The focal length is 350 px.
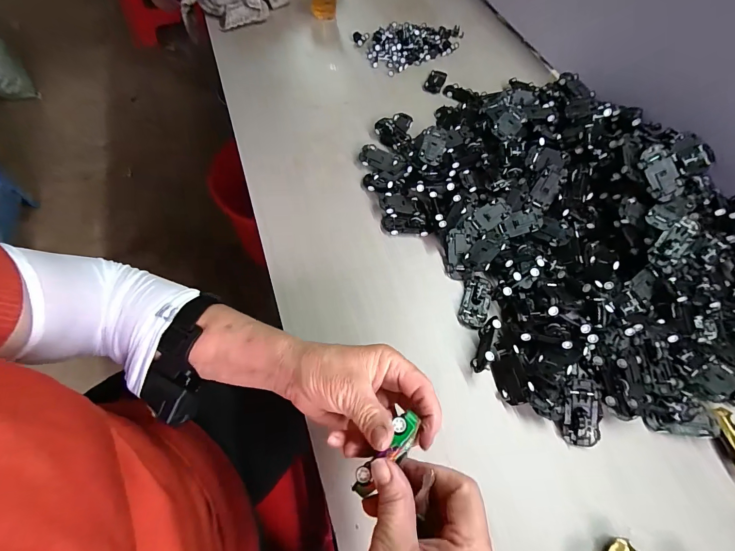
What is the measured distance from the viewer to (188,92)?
1.396 m

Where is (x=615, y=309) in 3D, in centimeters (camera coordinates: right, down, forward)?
(26.1, 3.6, 37.3)

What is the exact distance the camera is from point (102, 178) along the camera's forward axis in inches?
52.84

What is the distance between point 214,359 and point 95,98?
1.716 m

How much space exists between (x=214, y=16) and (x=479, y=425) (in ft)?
2.626

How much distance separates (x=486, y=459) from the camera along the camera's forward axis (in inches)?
13.44

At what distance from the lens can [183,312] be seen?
1.016 ft

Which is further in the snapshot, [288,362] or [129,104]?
[129,104]

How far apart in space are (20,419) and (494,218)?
457 millimetres

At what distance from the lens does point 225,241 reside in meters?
1.308

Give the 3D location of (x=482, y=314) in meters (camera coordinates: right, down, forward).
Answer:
(0.132, 0.045, 0.406)

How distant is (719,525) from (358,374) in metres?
0.372

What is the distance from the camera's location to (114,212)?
1.299 meters

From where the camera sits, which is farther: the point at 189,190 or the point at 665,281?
the point at 189,190

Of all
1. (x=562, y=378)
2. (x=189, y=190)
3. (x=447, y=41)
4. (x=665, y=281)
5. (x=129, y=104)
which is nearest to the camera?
(x=562, y=378)

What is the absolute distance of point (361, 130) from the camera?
54.6 cm

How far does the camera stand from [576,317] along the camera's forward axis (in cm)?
37.1

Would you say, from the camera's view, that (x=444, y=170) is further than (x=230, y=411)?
Yes

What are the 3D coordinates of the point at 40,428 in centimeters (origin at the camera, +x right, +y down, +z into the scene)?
(-18.0, 8.4, 19.5)

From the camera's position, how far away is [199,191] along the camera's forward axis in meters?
1.269

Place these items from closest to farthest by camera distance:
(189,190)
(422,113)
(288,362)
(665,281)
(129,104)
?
(288,362) < (665,281) < (422,113) < (189,190) < (129,104)

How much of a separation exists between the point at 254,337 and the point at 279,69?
1.724 ft

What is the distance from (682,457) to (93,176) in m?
1.752
